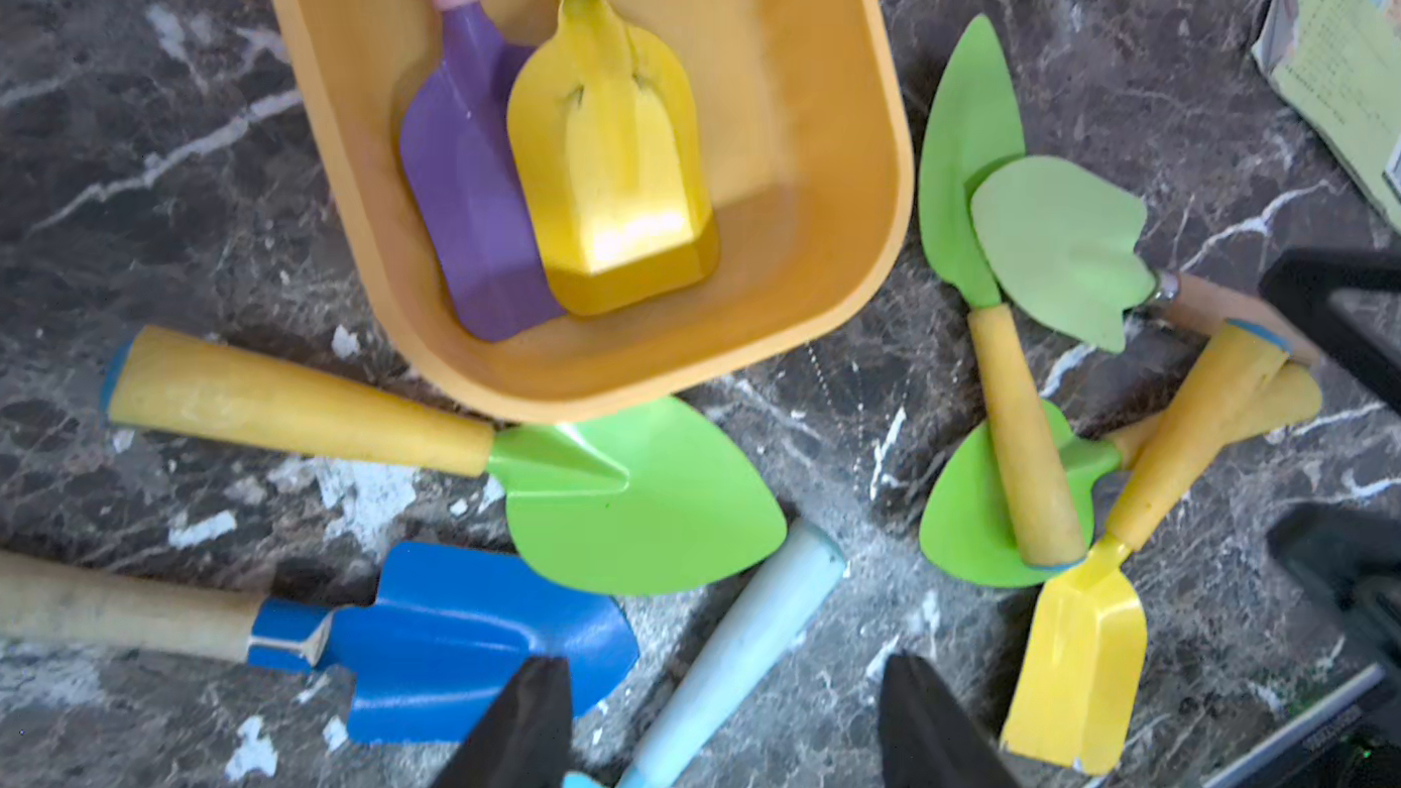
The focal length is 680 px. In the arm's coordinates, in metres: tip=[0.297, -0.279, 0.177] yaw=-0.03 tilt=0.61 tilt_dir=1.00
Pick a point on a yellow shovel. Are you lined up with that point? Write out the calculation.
Yellow shovel: at (616, 175)
Where the gripper would land, going straight down: (577, 474)
Gap right in the picture ~ 0.008 m
Gap up in the picture ~ 0.097 m
Picture right, in the arm's axes = (cos(yaw), sin(yaw)) = (cos(-0.03), sin(-0.03)) = (1.000, -0.030)
Picture up, in the arm's axes = (-sin(yaw), cos(yaw)) = (0.030, 1.000)
Move = gap right * picture right + gap up * picture up = 0.008 * (1.000, -0.030) + 0.097 * (0.030, 1.000) = (0.011, 0.097) m
New position = tip + move = (0.297, -0.279) + (0.011, 0.097) = (0.308, -0.182) m
Length of the move = sqrt(0.011**2 + 0.097**2) = 0.098 m
Lined up (within 0.02 m)? 0.098 >= 0.02, so no
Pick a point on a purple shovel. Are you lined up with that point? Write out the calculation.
Purple shovel: at (469, 196)
Where the gripper would land, going straight down: (577, 474)
Gap right in the picture ~ -0.038 m
Gap up in the picture ~ 0.091 m
Picture right, in the arm's axes = (cos(yaw), sin(yaw)) = (cos(-0.03), sin(-0.03)) = (1.000, -0.030)
Picture up, in the arm's axes = (-sin(yaw), cos(yaw)) = (0.030, 1.000)
Move = gap right * picture right + gap up * picture up = -0.038 * (1.000, -0.030) + 0.091 * (0.030, 1.000) = (-0.035, 0.092) m
New position = tip + move = (0.297, -0.279) + (-0.035, 0.092) = (0.262, -0.187) m
Length of the move = sqrt((-0.035)**2 + 0.092**2) = 0.098 m
Lined up (within 0.02 m)? 0.098 >= 0.02, so no
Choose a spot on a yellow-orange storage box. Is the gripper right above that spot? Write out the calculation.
Yellow-orange storage box: at (836, 17)
Where the gripper would land, going straight down: (577, 474)
Gap right in the picture ~ 0.076 m
Gap up in the picture ~ 0.146 m
Picture right, in the arm's axes = (cos(yaw), sin(yaw)) = (cos(-0.03), sin(-0.03)) = (1.000, -0.030)
Picture up, in the arm's axes = (-sin(yaw), cos(yaw)) = (0.030, 1.000)
Move = gap right * picture right + gap up * picture up = 0.076 * (1.000, -0.030) + 0.146 * (0.030, 1.000) = (0.080, 0.144) m
New position = tip + move = (0.297, -0.279) + (0.080, 0.144) = (0.377, -0.135) m
Length of the move = sqrt(0.080**2 + 0.144**2) = 0.165 m
Lined up (within 0.02 m)? 0.165 >= 0.02, so no
